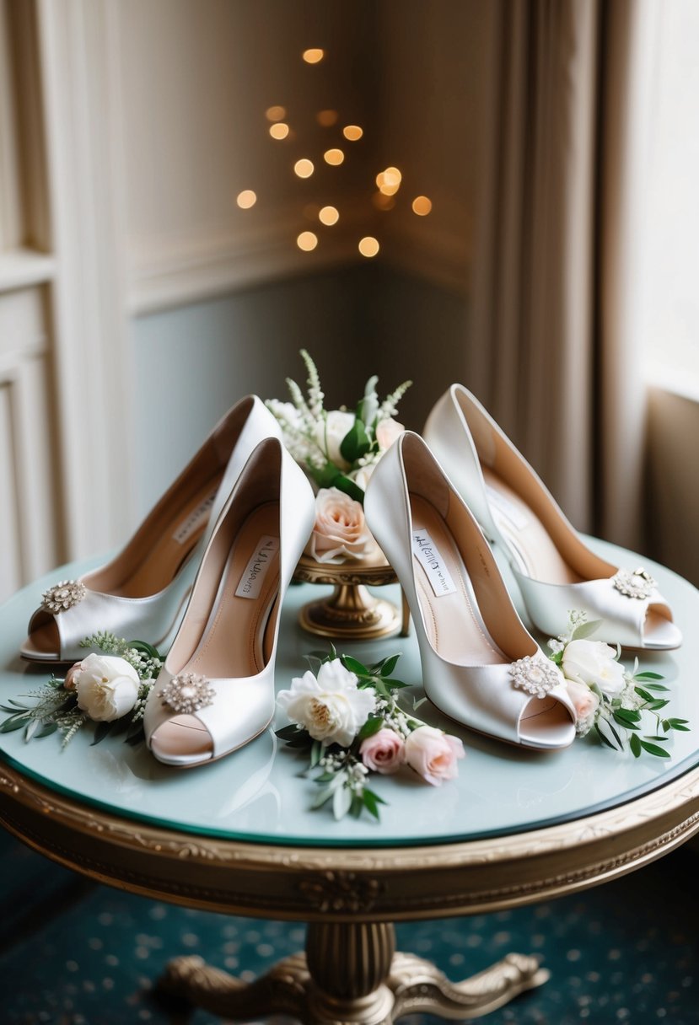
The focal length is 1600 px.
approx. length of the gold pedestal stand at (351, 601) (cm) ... 9.1
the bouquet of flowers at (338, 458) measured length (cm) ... 15.9
